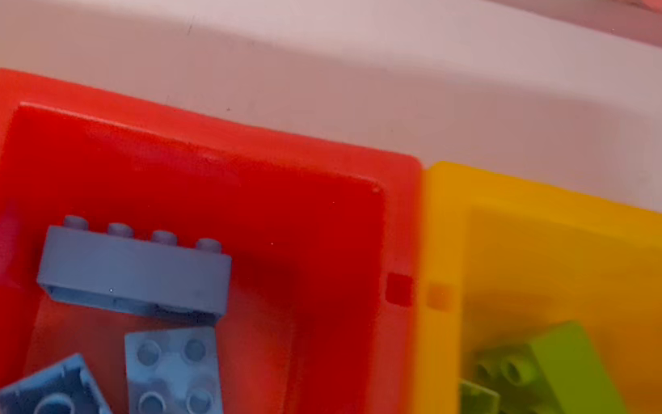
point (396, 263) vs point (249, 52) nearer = point (396, 263)
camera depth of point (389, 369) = 5.6 inches
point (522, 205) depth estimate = 6.6 inches
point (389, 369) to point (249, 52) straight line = 6.2 inches
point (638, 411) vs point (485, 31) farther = point (485, 31)
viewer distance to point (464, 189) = 6.4 inches
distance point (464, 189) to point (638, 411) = 4.5 inches
